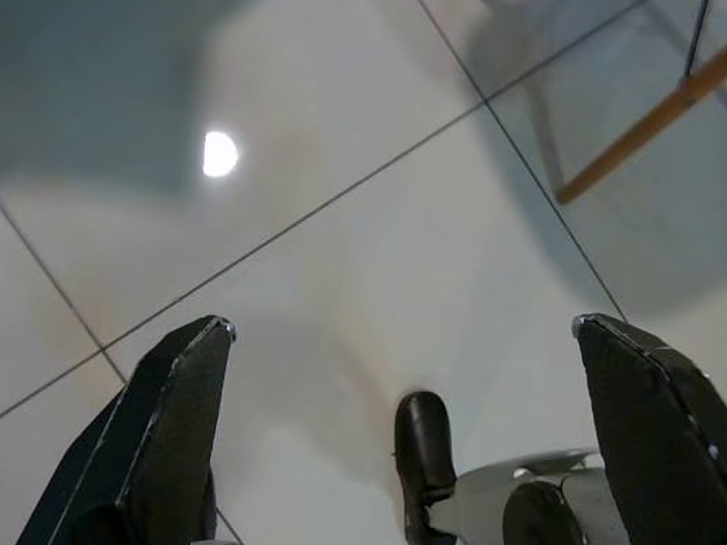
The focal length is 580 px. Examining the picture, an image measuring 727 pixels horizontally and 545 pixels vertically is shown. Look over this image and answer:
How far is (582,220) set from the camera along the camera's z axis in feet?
2.70

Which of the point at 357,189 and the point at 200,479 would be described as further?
the point at 357,189

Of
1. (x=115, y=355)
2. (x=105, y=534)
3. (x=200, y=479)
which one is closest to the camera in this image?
(x=105, y=534)

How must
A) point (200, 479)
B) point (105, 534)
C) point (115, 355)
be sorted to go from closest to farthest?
1. point (105, 534)
2. point (200, 479)
3. point (115, 355)

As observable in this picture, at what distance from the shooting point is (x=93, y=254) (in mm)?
657

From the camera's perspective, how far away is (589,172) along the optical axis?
74.7 centimetres

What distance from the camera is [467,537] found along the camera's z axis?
492 mm

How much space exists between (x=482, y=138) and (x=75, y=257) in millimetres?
530

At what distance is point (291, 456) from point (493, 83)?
1.839ft

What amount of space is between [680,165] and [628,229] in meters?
0.14

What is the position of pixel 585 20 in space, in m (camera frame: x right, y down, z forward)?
(0.331, -0.375, 0.859)

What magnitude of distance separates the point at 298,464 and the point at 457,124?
0.48m

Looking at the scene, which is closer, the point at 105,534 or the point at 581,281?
the point at 105,534

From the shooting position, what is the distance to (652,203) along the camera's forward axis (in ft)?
2.83

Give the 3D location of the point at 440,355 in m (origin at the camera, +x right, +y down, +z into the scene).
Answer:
(0.099, 0.105, 0.733)

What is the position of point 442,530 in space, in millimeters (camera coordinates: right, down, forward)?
(89, 289, 646)

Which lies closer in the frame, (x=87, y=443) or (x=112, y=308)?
(x=87, y=443)

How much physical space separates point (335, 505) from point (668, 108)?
1.922ft

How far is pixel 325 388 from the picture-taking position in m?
0.69

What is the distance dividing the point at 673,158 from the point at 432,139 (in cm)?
39.8

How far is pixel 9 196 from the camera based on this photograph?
64.8cm

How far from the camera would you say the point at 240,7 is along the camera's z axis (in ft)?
2.52

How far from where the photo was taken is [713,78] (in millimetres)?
590
